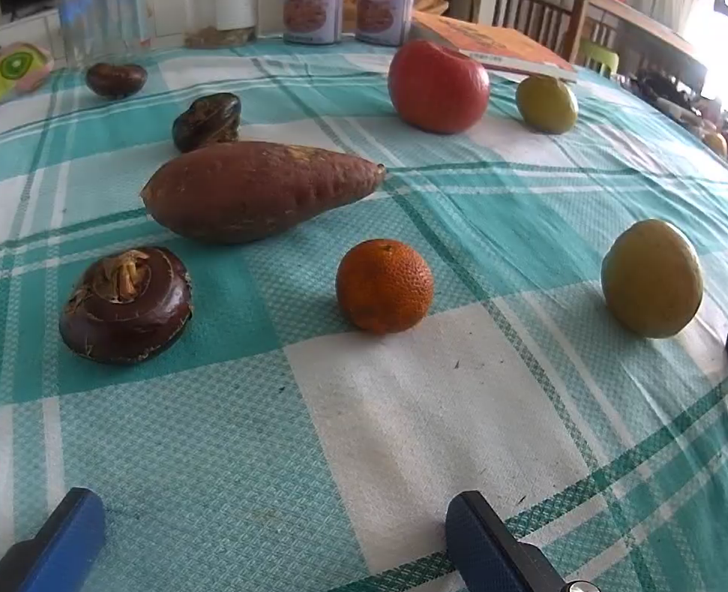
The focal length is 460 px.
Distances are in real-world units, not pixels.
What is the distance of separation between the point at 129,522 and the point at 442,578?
0.082 m

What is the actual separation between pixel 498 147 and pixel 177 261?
23.2 cm

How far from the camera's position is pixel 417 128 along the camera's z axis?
296mm

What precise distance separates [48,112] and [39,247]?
0.662ft

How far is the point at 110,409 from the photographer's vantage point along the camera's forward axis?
0.386 ft

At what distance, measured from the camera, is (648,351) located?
17.5 centimetres

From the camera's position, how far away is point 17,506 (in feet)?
0.292

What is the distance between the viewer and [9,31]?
164.5 cm

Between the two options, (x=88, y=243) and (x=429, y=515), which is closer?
(x=429, y=515)

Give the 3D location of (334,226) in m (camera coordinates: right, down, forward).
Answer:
(-0.012, -0.029, 0.195)

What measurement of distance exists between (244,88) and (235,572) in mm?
323

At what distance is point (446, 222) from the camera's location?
0.211 m

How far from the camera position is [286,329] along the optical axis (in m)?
0.150

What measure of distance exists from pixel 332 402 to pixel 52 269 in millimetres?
126

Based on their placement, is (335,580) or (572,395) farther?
(572,395)

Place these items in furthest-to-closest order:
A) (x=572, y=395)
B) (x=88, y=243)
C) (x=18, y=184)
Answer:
(x=18, y=184)
(x=88, y=243)
(x=572, y=395)

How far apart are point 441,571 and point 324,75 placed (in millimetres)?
365

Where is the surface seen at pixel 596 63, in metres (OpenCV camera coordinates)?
(1.176, -1.154, 1.856)

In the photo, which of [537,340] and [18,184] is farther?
[18,184]

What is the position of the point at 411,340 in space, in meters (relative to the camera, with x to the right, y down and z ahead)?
(0.016, 0.015, 0.155)

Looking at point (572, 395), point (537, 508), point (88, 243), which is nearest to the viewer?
point (537, 508)

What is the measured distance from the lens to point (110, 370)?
0.127 m

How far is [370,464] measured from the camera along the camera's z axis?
0.120 metres
